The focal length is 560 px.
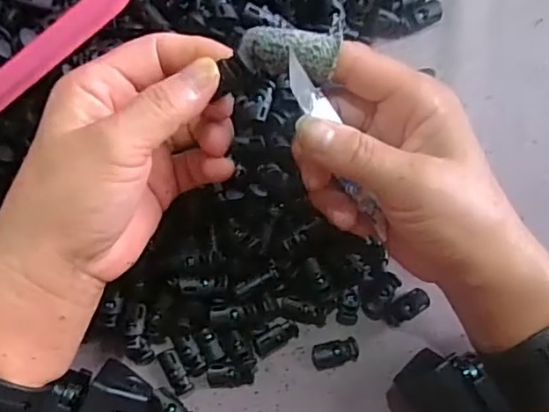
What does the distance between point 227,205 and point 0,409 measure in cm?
15.6

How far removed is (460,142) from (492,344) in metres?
0.10

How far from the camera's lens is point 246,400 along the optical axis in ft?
1.06

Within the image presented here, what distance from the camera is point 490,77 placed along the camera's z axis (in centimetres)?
39.5

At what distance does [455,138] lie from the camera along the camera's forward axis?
0.848 ft

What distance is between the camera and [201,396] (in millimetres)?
322

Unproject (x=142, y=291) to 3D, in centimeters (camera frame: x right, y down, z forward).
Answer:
(-7.5, 5.0, 31.7)

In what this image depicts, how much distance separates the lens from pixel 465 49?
1.307ft

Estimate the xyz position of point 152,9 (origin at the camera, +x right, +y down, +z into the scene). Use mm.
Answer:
(-67, -105, 337)

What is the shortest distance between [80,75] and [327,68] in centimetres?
10.9

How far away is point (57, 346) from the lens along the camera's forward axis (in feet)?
0.84

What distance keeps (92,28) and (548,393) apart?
0.897 ft

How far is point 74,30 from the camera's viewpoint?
0.882 ft

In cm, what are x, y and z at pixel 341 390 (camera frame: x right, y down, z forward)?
(4.1, 11.2, 32.8)

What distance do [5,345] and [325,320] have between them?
179mm

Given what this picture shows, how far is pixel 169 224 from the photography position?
324 mm

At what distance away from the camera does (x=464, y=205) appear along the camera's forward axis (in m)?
0.25

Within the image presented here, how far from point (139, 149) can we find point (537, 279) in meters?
0.19
